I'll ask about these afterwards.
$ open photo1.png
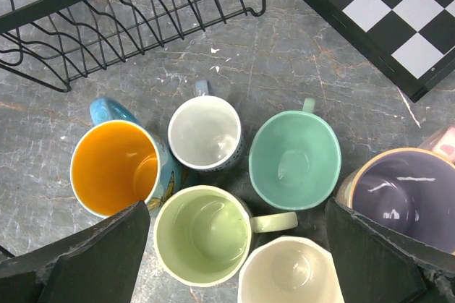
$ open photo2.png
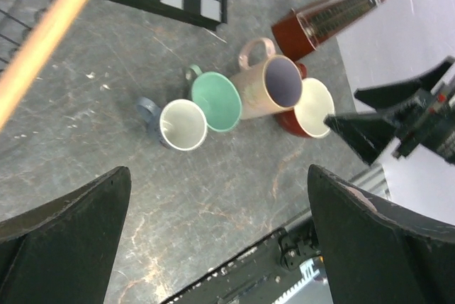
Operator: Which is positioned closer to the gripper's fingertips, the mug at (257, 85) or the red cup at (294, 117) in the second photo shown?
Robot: mug
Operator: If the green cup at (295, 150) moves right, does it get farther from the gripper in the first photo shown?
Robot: yes
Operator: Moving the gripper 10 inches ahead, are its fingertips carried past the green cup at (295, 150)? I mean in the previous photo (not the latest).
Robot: yes
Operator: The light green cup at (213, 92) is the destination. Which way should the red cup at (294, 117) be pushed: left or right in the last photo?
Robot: left
